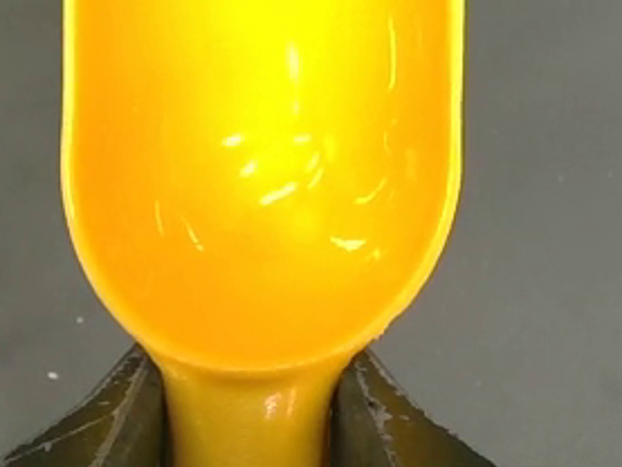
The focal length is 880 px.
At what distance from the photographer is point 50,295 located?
30.0 cm

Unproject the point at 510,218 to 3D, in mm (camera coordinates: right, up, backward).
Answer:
(85, 6, -378)

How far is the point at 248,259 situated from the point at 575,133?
0.29 m

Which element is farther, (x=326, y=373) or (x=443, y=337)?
(x=443, y=337)

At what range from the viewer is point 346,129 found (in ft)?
0.45

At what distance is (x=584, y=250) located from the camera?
0.39 metres

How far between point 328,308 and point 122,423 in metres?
0.04

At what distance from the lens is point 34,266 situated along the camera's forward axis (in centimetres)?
29.9

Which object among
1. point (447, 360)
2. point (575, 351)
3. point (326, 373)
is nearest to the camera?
point (326, 373)

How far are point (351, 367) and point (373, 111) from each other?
0.04 meters

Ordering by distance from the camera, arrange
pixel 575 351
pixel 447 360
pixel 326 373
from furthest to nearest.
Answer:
pixel 575 351
pixel 447 360
pixel 326 373

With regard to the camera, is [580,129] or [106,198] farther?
[580,129]

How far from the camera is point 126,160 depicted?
135mm

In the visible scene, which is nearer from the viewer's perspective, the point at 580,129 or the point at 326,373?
the point at 326,373

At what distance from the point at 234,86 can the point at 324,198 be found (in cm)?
2.4

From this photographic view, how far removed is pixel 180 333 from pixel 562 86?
0.31 m

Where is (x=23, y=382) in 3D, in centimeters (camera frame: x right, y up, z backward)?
(-9.7, -5.0, -29.3)

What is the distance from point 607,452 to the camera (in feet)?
1.27

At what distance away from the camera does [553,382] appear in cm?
37.9

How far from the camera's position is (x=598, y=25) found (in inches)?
16.06

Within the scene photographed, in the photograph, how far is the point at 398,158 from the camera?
13.2 cm

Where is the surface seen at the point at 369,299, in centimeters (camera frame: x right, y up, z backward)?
(0.8, -0.9, -12.7)
